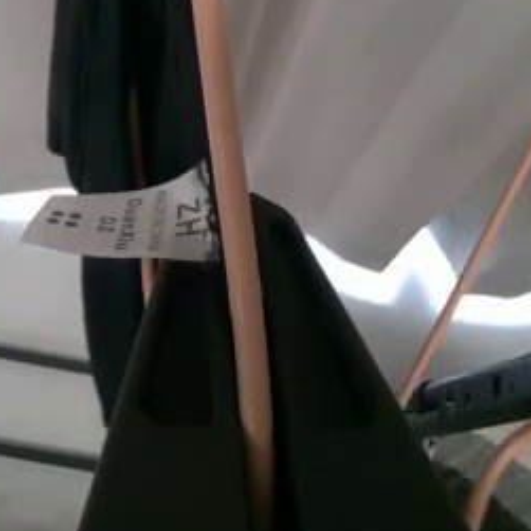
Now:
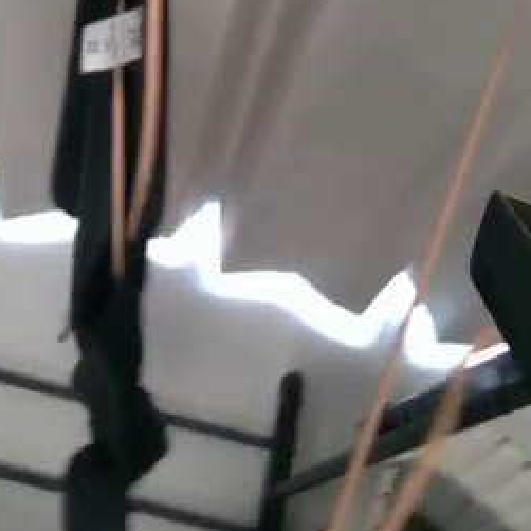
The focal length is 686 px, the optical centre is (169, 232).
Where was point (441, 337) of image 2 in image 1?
[471, 289]
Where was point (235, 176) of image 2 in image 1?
[240, 130]
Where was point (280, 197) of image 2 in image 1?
[289, 150]
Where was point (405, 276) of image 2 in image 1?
[429, 230]
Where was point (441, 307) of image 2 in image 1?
[464, 251]
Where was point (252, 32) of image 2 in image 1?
out of view
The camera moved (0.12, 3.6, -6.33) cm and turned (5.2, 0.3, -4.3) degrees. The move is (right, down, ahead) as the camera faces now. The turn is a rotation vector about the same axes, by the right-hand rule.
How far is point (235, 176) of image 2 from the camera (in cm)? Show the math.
Same point in image 1: (240, 130)
Lens distortion: small
Corrected for the turn = (240, 130) rotated by (-5.2, -0.3, 4.3) degrees = (241, 198)
Parallax in y = 198 - 176 = 22 px
Pixels from centre = 198 - 232 = -34 px
Depth = (focal length * move down - pixels from centre * move ahead) / parallax = (686 * 3.6 - (-34) * (-6.33)) / 22 = (2469.6 - 215.22) / 22 = 2254.38 / 22 = 102.5 cm
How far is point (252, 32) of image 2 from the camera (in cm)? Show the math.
Same point in image 1: out of view, so can't triangulate
Depth ≈ 77.9 cm
